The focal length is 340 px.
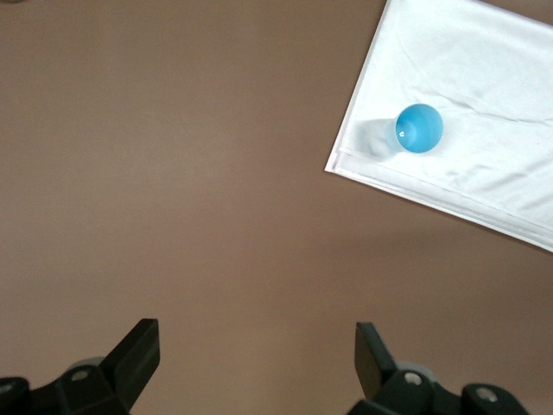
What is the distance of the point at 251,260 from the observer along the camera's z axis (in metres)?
0.629

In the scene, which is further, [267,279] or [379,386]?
[267,279]

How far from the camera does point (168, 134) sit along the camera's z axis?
0.606 m

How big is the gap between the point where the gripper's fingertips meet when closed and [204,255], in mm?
484

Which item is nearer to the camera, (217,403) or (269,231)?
(269,231)

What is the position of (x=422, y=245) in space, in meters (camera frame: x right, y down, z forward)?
(0.266, 0.064, 0.617)

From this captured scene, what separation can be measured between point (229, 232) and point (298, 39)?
1.196ft

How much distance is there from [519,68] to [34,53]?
33.74 inches

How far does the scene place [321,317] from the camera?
0.638m

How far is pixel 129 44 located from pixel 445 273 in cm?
71.0

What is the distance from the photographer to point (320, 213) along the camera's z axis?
0.616 m

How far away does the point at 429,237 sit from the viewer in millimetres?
615

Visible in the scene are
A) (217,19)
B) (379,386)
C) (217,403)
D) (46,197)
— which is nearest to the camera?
(379,386)

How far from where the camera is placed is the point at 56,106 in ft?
1.985

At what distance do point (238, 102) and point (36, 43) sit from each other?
0.376 meters

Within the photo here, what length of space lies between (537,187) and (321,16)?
491 millimetres

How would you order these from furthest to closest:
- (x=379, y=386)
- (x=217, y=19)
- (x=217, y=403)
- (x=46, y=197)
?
(x=217, y=403)
(x=46, y=197)
(x=217, y=19)
(x=379, y=386)

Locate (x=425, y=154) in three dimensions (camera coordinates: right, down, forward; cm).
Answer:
(26.2, -10.2, 59.7)

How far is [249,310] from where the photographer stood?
2.100 feet

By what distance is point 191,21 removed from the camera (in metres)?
0.583

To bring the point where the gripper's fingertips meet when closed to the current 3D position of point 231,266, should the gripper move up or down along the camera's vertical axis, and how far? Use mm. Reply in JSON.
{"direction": "down", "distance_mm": 42}

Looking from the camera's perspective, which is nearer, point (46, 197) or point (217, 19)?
point (217, 19)

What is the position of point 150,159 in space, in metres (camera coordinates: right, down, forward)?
(-0.235, -0.095, 0.612)

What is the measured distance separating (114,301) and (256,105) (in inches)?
18.11

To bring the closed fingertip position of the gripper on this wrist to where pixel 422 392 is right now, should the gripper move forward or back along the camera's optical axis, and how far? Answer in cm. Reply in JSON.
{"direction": "back", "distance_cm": 6.6}

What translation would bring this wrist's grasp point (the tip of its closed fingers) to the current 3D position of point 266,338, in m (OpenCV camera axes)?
(-0.014, 0.184, 0.481)

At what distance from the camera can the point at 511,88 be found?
0.582 meters
